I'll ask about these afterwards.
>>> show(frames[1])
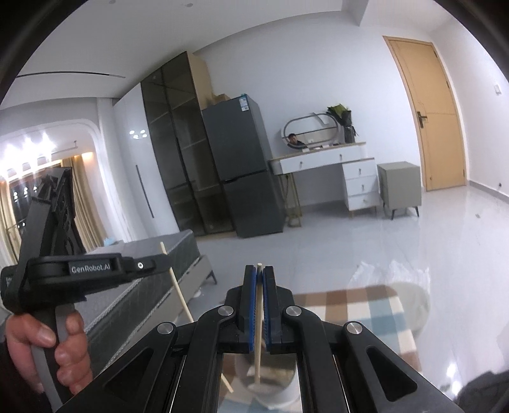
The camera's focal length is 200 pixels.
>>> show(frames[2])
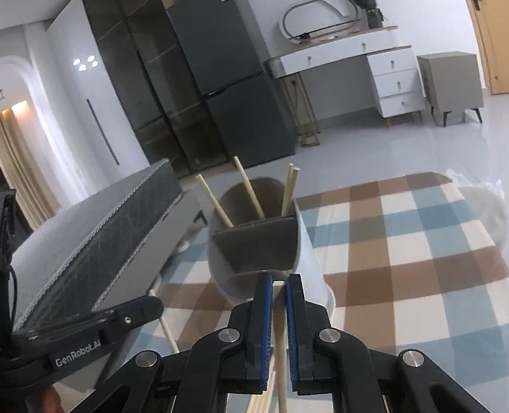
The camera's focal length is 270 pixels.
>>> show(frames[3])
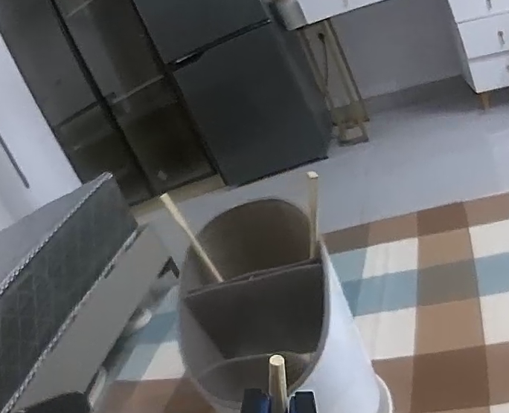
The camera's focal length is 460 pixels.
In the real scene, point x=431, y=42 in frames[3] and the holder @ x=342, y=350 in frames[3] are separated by 7.4 ft, point to point.
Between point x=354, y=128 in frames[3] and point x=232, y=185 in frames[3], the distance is 2.1 ft.
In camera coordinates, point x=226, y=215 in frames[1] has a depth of 7.1 ft.
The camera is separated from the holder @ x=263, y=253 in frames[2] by 1.0 ft.
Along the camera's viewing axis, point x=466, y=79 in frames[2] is 3.9 ft out.
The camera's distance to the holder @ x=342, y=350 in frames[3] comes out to 0.9 ft.
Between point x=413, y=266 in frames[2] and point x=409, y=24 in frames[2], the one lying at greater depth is point x=409, y=24 in frames[2].
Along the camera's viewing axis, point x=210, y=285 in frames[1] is 4.5 ft out.
